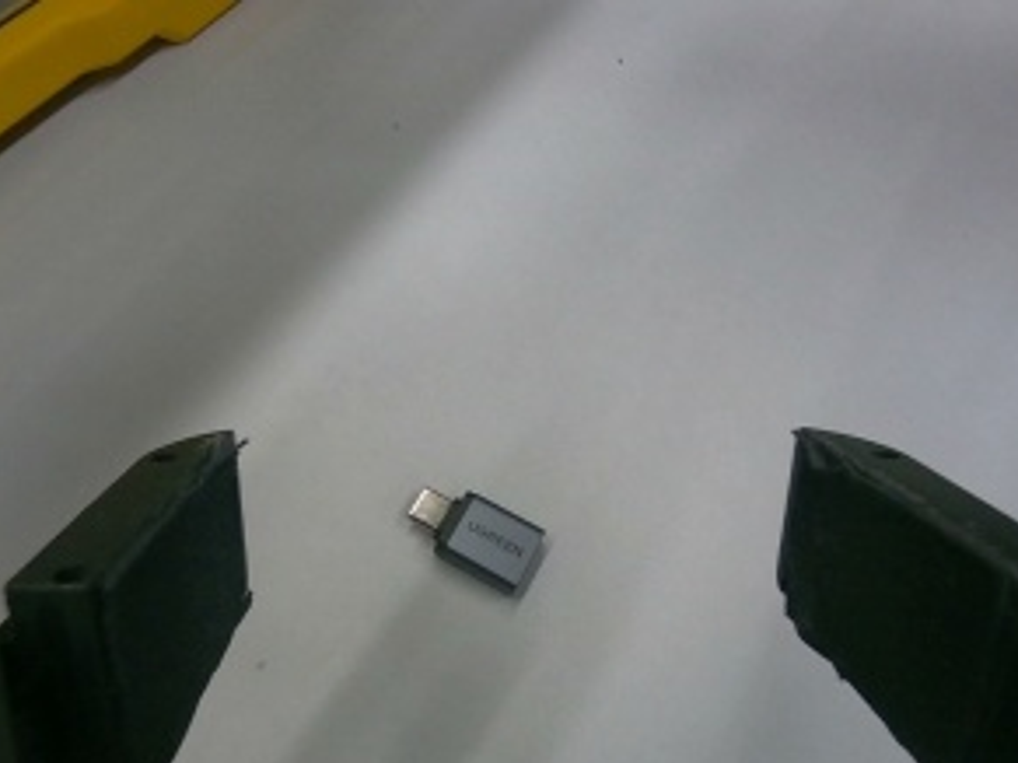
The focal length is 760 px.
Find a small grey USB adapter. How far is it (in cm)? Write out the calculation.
Pixel: (484, 537)
Edge pixels: (419, 503), (532, 565)
Size in pixels = √((532 - 419)² + (565 - 503)²) = 129 px
Actual size ≈ 2.7 cm
Depth = focal length · actual size / size in pixels = 760 · 2.7 / 129 = 15.9 cm
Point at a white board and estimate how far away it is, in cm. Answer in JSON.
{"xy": [690, 211], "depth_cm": 20.6}
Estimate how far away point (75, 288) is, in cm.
18.3
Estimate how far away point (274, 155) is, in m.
0.21
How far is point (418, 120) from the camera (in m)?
0.22
